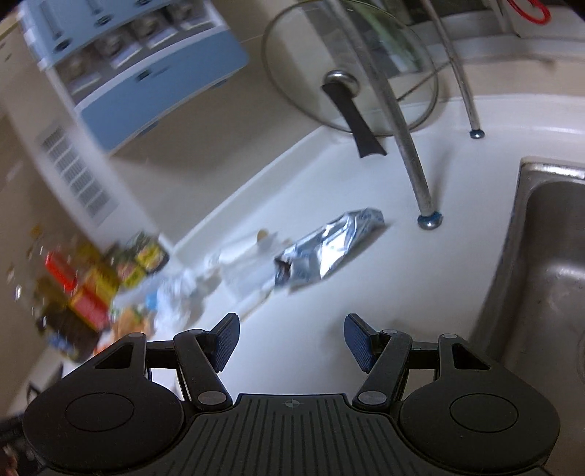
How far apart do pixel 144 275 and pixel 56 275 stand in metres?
0.23

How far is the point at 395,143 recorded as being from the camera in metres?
0.48

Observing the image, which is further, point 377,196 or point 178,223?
point 178,223

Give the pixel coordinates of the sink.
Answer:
[548,278]

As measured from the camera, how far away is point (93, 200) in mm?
545

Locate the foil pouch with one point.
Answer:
(329, 251)

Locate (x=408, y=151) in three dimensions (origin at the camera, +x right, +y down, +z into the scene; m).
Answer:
(0.112, -0.096, 0.230)

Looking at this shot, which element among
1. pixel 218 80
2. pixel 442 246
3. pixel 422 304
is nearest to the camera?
pixel 422 304

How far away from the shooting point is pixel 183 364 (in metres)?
0.07

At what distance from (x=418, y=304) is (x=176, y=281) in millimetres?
325

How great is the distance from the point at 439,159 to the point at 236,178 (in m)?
0.38

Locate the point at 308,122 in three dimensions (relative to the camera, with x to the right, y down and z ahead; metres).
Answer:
(0.043, -0.308, 0.598)

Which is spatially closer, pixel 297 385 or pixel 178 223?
pixel 297 385

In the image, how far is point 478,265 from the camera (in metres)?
0.21

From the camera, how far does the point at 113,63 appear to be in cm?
29.6

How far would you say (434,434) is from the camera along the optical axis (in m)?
0.04

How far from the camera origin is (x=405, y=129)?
8.57 inches

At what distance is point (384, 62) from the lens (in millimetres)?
438

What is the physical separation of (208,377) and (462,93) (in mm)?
490
